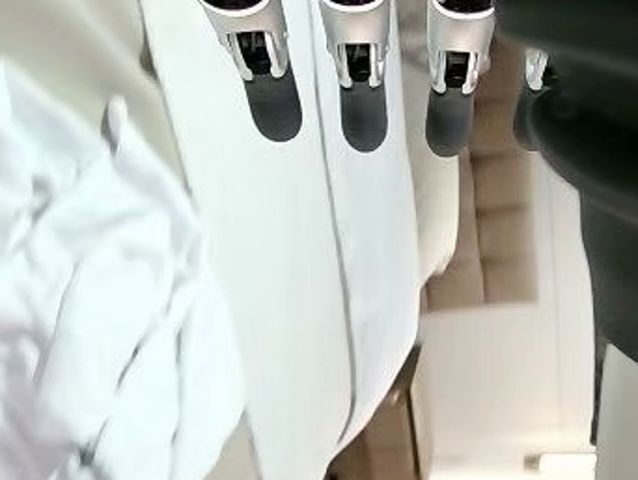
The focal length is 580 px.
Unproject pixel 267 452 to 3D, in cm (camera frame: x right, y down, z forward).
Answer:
(-5.2, 23.1, 62.7)

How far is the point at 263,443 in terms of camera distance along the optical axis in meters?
0.624

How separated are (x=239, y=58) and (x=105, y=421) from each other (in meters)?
0.267

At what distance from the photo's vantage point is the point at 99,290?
0.343m

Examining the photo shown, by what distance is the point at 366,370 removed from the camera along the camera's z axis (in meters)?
1.018

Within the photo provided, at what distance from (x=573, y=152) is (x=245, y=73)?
116 millimetres

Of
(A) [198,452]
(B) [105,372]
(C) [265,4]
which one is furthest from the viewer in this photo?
(A) [198,452]

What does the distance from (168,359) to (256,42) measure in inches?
11.92

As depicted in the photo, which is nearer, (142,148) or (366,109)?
(366,109)

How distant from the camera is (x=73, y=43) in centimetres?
41.9

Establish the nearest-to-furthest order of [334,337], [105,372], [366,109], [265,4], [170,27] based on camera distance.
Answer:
[265,4] → [366,109] → [105,372] → [170,27] → [334,337]

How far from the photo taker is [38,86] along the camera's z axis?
15.04 inches

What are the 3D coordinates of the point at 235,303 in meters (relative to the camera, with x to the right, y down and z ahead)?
(-0.080, 0.066, 0.593)

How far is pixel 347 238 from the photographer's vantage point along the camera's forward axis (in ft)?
3.129

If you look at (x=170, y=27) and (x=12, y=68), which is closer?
(x=12, y=68)

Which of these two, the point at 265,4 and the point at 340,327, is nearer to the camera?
the point at 265,4

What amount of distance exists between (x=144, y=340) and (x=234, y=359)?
0.407ft

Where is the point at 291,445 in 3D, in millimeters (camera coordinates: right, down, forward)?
(-29, 248, 692)

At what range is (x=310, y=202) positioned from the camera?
32.29 inches

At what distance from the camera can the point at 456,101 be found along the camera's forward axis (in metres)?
0.170

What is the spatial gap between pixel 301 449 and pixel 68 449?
427 millimetres

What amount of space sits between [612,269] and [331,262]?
2.708ft

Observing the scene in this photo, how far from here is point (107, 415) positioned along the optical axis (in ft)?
1.131
